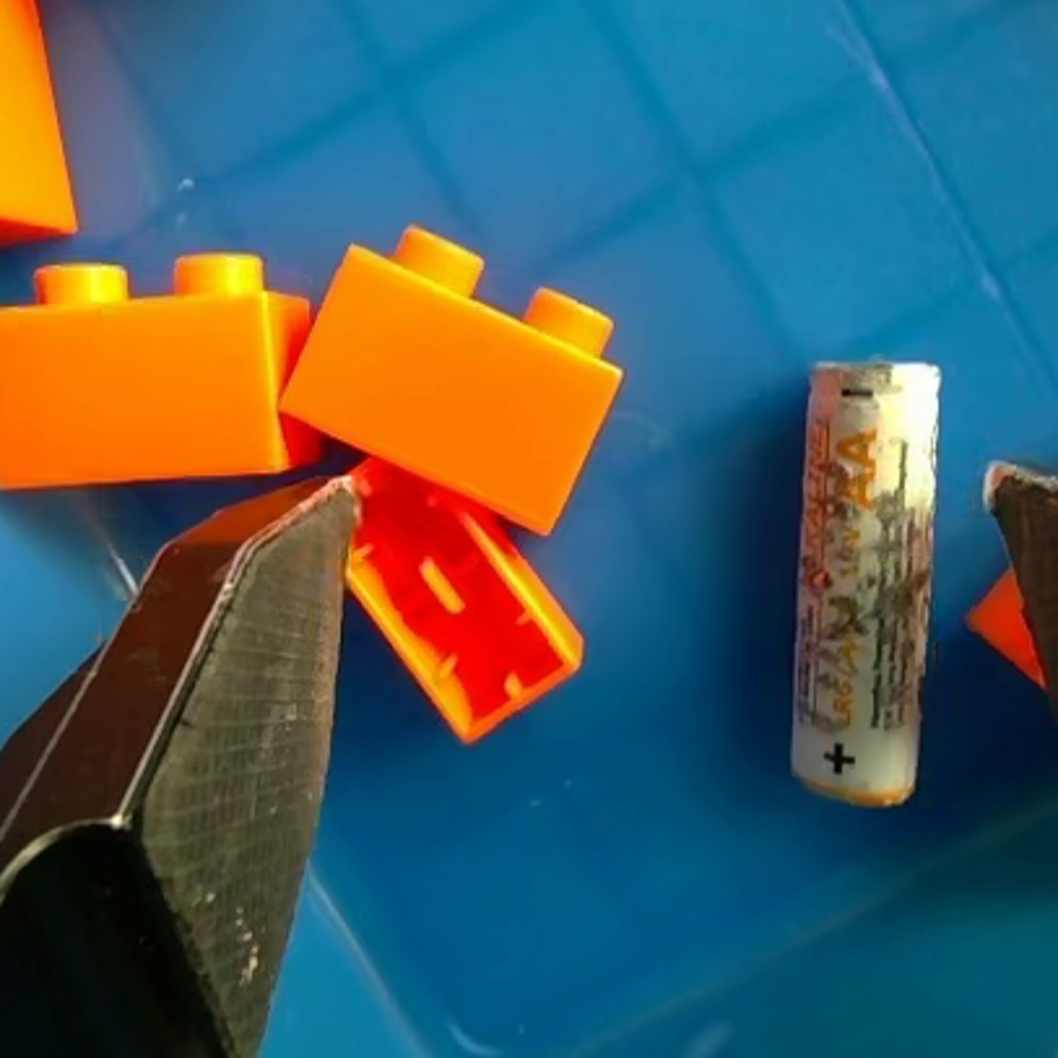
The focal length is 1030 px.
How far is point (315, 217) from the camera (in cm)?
11.7
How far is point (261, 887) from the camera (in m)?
0.072
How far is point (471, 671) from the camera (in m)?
0.111
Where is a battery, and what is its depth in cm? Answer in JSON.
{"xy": [861, 580], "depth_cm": 10.8}
